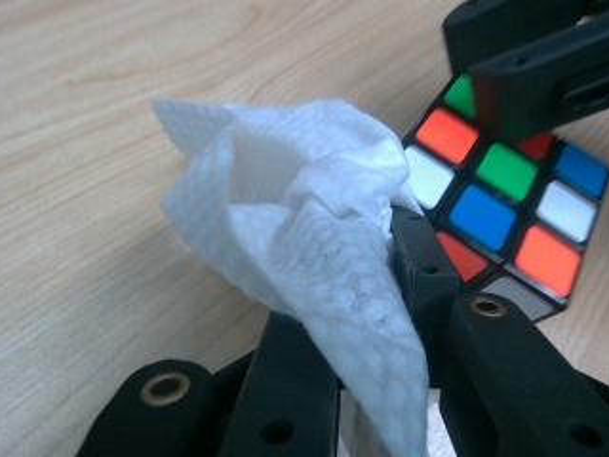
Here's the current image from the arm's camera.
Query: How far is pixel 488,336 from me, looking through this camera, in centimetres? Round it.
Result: 6 centimetres
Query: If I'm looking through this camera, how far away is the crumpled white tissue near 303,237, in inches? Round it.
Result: 3 inches
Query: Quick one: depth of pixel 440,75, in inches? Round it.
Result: 8 inches
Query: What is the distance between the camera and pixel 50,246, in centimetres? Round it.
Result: 14 centimetres
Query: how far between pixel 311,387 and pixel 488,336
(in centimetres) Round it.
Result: 3 centimetres
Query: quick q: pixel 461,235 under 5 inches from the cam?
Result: yes
